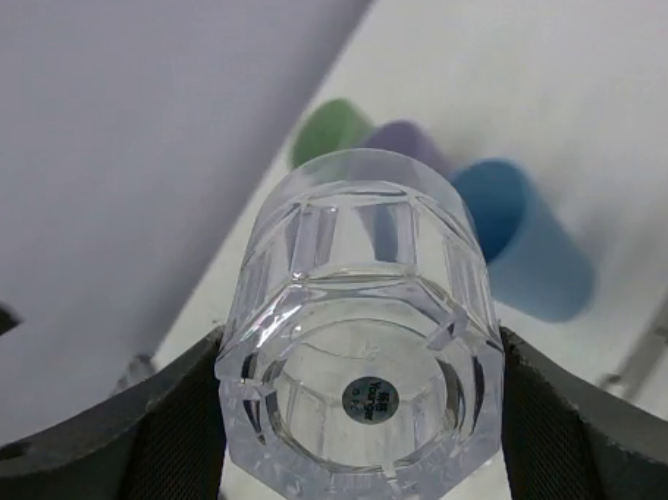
Is point (132,472) less than 1 inch out from the lens?

nope

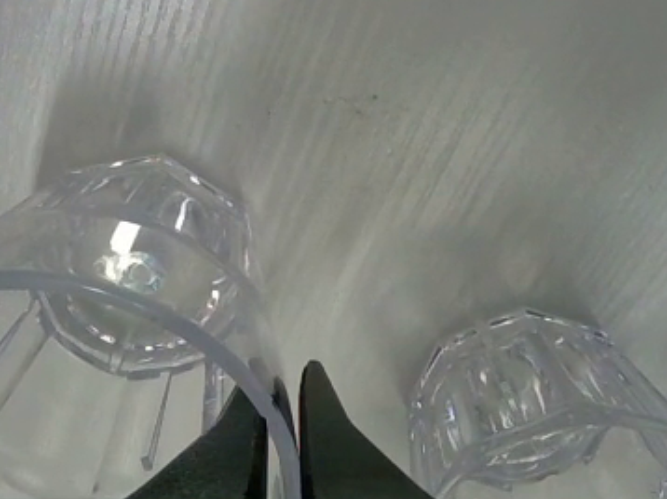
Is point (364,188) less than 20 inches out from the lens?

yep

